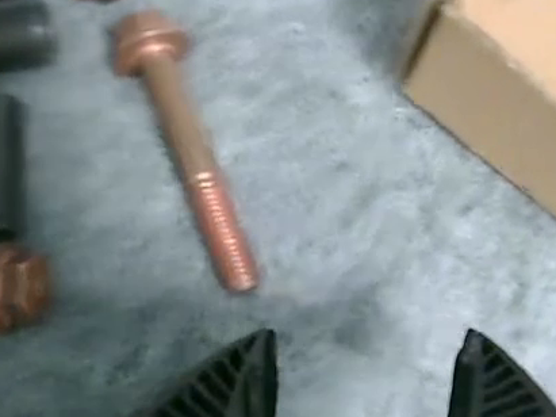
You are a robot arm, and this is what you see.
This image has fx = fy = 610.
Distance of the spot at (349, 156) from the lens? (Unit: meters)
0.160

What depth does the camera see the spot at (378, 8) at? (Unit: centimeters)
17.5

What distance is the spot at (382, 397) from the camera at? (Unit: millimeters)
141

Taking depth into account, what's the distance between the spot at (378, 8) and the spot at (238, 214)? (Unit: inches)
2.9

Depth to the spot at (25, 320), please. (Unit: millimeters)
140

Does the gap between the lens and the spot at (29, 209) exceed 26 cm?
No.

